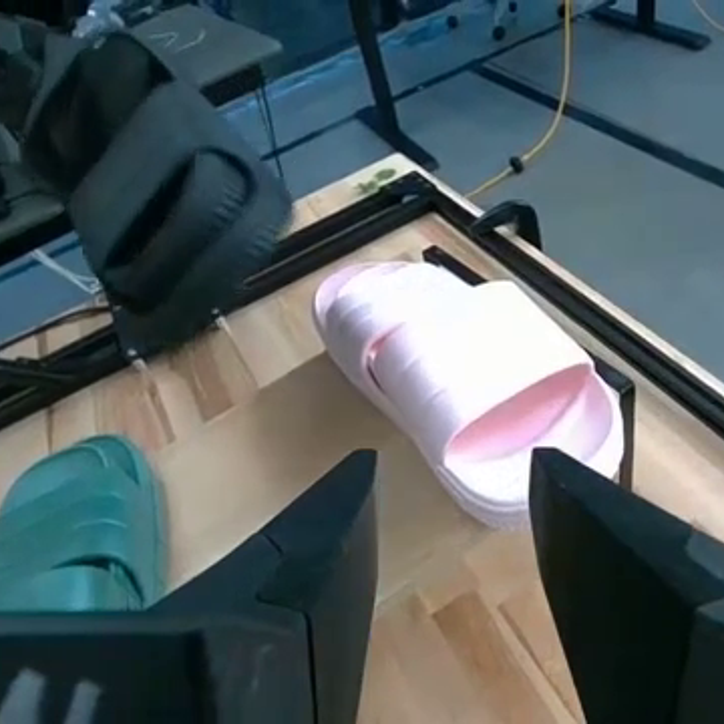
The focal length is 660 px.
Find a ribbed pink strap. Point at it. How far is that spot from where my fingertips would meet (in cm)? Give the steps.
Where the fingertips would meet: pixel (464, 476), depth ≈ 10.9 cm
Ribbed pink strap: pixel (471, 352), depth ≈ 33.4 cm
Ahead = object depth - fingertip depth = 33.4 - 10.9 = 22.5 cm
Right of the fingertips ≈ 2.5 cm
Down from the fingertips ≈ -2.4 cm
Total distance = sqrt(ahead^2 + right^2 + down^2) = sqrt(22.5^2 + 2.5^2 + (-2.4)^2) = 22.8 cm
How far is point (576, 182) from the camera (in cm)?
250.6
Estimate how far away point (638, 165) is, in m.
2.48
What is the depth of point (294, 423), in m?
0.46
